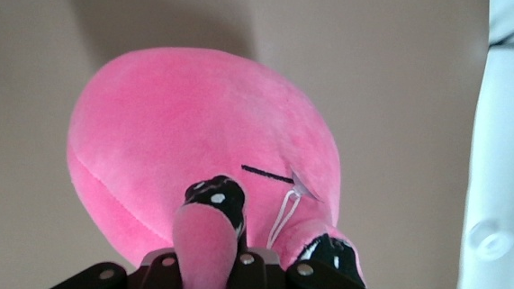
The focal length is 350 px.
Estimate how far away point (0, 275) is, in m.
0.48
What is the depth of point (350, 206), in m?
0.53
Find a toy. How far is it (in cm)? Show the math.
Location: (171, 122)
Endpoints: (86, 206), (335, 146)
Span in pixels = sqrt((335 - 86)**2 + (206 - 146)**2) = 256 px
Physical span ~ 14.3 cm
Depth = focal length * physical span / span in pixels = 350 * 14.3 / 256 = 19.6 cm
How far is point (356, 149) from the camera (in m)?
0.50
